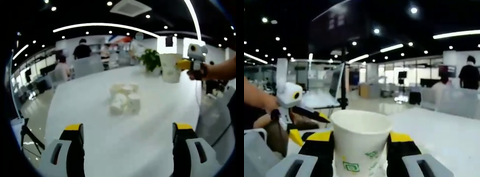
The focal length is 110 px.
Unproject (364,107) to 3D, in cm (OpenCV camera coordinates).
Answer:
(9.9, 73.1, 403.9)

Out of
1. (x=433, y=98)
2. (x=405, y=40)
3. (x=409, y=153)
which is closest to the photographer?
(x=409, y=153)

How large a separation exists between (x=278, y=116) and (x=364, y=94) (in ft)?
17.346

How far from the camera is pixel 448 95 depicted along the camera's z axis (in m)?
0.797

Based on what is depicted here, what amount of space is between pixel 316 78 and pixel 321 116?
19.813 feet

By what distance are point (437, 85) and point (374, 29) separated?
2560mm

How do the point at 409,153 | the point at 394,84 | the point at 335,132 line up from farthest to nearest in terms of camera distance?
the point at 394,84
the point at 335,132
the point at 409,153

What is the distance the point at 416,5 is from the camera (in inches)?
63.38

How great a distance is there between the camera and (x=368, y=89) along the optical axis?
5243 millimetres

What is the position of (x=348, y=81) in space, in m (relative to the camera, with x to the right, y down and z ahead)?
(-0.746, -0.402, 6.073)

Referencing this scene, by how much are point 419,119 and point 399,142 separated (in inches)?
30.82

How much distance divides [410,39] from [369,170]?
4.324 m

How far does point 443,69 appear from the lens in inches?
84.91

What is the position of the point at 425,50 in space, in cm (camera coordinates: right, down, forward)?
(306.6, -181.8, 419.3)

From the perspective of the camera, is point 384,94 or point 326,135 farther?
point 384,94

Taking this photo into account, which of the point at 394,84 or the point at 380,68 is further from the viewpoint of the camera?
the point at 380,68

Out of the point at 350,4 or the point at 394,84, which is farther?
the point at 394,84

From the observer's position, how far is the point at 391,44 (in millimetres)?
4210

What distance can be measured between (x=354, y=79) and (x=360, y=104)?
2.026 metres

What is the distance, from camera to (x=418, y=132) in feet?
1.727

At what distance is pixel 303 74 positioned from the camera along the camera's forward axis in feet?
17.756

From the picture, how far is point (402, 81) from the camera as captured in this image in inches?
182.77

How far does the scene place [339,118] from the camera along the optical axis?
0.340 feet
